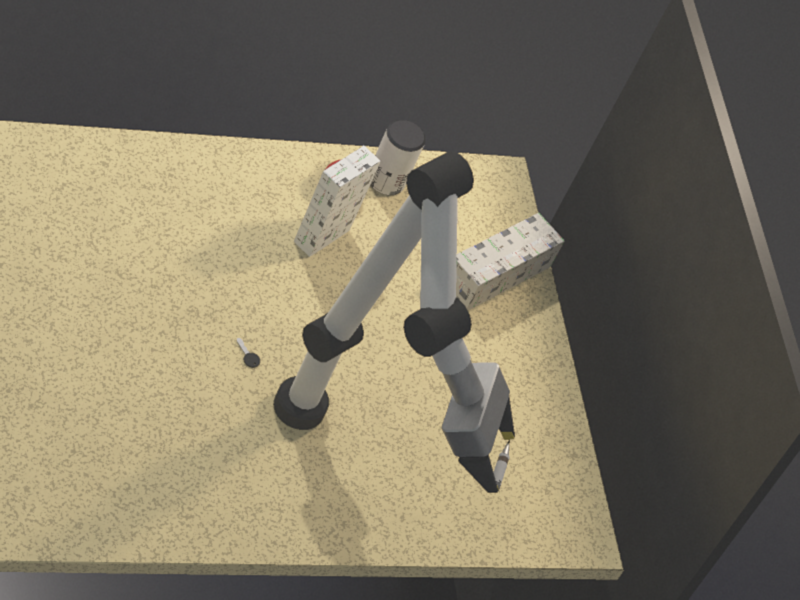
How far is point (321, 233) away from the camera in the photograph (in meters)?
3.993

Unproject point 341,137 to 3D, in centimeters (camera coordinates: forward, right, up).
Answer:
(547.8, -12.7, 35.2)

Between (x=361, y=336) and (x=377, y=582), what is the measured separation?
1.214 m

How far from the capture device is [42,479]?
3.638m

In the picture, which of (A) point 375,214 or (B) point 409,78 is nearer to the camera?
(A) point 375,214

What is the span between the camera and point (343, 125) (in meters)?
5.501

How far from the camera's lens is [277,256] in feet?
13.176

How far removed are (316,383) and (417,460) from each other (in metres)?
0.217

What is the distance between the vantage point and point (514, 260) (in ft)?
13.319

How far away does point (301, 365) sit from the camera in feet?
12.359

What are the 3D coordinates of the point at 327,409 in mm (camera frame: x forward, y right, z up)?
(3823, -110, -165)

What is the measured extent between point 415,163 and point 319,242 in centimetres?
22.7

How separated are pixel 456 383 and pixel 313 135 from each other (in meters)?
2.135

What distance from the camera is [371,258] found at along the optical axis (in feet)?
11.542

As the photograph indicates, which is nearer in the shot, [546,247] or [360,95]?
[546,247]

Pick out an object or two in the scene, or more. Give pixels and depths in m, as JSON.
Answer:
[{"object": "key", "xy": [249, 356], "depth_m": 3.876}, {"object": "can", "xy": [397, 156], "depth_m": 4.084}]

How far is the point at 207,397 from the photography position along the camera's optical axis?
12.501 ft
